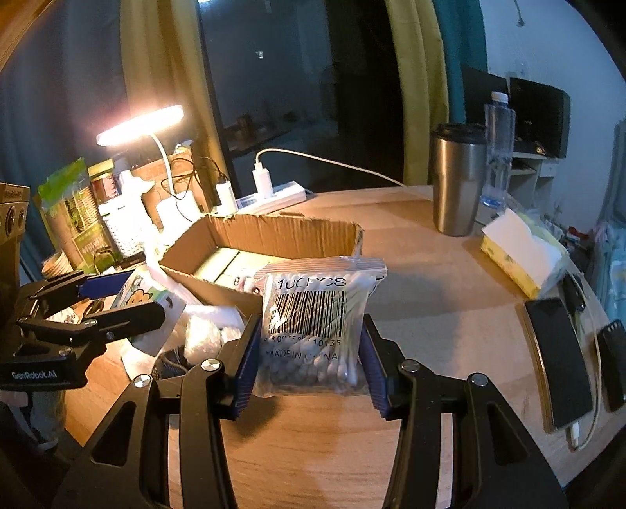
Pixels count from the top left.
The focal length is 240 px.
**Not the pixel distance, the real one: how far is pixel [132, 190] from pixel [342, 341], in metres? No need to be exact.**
0.52 metres

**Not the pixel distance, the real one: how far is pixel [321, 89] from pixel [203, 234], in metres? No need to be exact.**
0.74 metres

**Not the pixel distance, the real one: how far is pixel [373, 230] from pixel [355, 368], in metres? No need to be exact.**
0.31 metres

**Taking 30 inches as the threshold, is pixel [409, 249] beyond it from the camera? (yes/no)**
no

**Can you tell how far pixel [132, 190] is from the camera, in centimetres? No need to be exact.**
40 centimetres

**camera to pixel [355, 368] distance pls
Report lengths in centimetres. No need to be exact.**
10 centimetres

